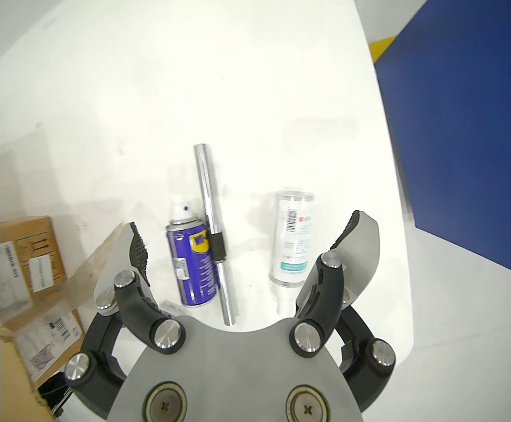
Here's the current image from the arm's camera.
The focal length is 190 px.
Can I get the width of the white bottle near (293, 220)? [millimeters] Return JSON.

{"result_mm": 36}

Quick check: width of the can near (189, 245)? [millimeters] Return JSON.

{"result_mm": 40}

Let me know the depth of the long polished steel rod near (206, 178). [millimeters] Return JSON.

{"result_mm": 218}

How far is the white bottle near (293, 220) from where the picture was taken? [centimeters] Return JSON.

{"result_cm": 18.0}

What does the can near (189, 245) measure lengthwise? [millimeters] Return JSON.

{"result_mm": 98}

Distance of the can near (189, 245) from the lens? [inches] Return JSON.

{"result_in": 8.1}

